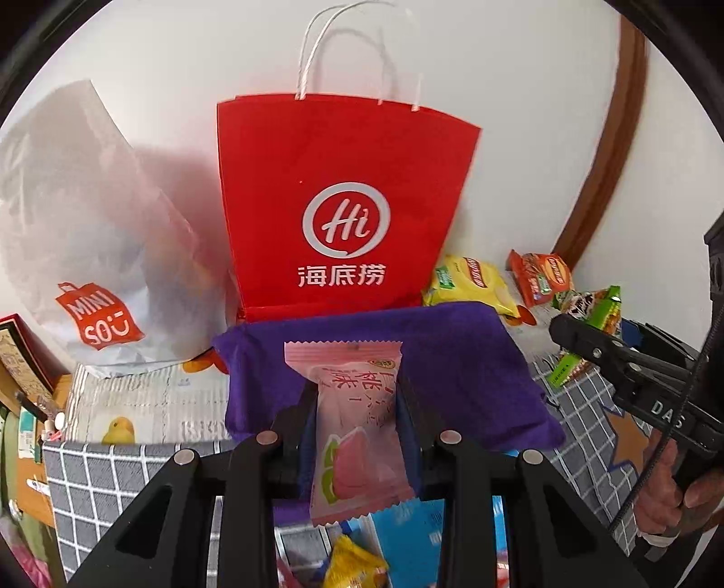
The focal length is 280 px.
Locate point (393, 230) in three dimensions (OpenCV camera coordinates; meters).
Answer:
(0.037, -0.085, 0.273)

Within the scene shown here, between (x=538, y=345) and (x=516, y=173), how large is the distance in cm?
29.9

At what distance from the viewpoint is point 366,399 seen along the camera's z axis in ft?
0.326

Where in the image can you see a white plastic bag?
(91, 235)

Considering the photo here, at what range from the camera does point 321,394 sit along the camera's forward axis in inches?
3.91

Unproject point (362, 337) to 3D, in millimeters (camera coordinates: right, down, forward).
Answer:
(6, 28, 342)

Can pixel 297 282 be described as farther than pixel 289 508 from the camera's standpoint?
Yes

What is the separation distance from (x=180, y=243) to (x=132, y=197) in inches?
3.06

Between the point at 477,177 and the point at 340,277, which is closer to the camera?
the point at 340,277

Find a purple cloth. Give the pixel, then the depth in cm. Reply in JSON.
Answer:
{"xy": [452, 362], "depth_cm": 34.2}

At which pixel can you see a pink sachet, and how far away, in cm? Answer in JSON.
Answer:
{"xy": [357, 429], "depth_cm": 9.4}

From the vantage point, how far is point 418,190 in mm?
242

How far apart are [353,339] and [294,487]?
10.92 inches

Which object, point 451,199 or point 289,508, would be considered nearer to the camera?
point 289,508

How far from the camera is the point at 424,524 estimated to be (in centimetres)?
16.2

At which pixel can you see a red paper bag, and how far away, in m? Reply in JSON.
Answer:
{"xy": [343, 203], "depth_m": 0.239}

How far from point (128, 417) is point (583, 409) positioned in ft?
2.029

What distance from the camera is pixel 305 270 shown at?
28.7cm

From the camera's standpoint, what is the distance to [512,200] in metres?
0.425

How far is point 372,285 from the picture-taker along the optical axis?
0.319 m

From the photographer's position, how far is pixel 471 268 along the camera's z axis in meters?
0.432

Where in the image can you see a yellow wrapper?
(355, 565)
